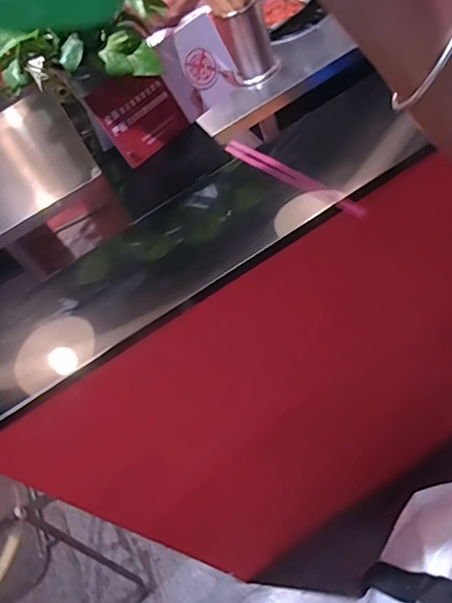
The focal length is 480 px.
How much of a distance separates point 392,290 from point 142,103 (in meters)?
0.852

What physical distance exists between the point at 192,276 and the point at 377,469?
799mm

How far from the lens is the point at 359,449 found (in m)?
1.352

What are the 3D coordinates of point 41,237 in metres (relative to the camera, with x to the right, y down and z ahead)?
(-0.755, -0.262, 1.972)

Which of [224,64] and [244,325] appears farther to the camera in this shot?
[244,325]

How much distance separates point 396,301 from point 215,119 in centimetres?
72.1

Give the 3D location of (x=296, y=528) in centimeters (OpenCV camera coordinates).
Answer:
(19.4, 62.6, 133.9)

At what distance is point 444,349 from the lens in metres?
1.230

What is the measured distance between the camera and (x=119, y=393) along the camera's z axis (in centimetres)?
137.4

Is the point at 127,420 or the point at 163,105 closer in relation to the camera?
the point at 163,105

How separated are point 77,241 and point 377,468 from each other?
1.678m

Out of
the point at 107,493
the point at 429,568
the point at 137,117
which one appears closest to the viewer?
the point at 429,568

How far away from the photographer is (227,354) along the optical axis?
1.394 metres

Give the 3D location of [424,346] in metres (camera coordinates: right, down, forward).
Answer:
(0.517, 0.116, 1.250)

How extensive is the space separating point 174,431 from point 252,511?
12.13 inches

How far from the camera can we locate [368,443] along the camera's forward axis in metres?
1.348

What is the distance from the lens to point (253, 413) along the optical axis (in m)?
1.403

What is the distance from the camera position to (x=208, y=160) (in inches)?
25.47

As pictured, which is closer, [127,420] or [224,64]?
[224,64]

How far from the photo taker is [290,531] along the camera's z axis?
133.6cm

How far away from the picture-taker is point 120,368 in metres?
1.378

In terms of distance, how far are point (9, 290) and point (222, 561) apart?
3.266ft

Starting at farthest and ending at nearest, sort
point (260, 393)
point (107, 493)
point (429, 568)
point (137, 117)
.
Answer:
point (260, 393) → point (107, 493) → point (137, 117) → point (429, 568)
